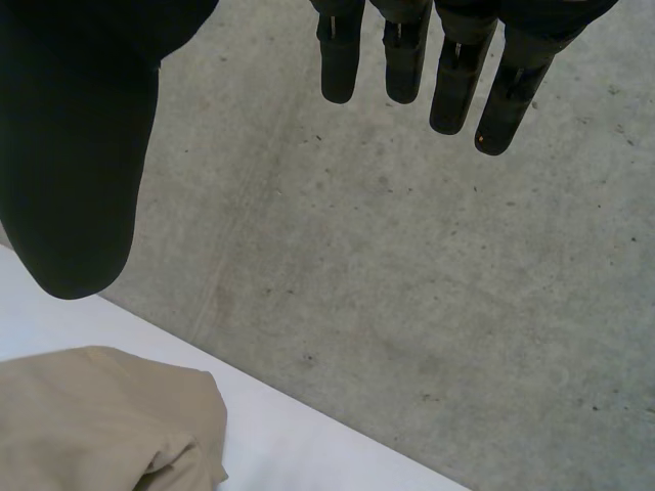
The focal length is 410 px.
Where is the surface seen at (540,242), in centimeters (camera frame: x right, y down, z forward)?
(33.2, 0.1, 61.4)

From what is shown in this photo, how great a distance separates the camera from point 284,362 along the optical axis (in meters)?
0.699

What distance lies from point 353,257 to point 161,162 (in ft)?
1.264

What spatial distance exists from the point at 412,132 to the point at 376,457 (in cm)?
51.5

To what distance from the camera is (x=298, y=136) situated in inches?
26.60

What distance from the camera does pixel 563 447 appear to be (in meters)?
0.622

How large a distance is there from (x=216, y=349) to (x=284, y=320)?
0.139 m

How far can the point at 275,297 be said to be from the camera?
69.7 centimetres

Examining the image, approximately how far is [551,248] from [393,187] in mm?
257

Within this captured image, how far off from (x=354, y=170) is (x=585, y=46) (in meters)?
0.384

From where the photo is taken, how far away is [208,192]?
27.95 inches

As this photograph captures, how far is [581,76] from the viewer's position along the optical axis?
59.1 cm

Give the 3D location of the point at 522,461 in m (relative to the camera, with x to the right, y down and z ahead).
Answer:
(0.315, 0.349, 0.634)

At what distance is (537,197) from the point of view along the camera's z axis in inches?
24.09

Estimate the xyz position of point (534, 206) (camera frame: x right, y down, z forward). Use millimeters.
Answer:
(322, -55, 613)

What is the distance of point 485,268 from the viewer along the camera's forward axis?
24.84 inches

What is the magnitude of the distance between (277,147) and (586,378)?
61.1 centimetres

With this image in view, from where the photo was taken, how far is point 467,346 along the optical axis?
642 mm
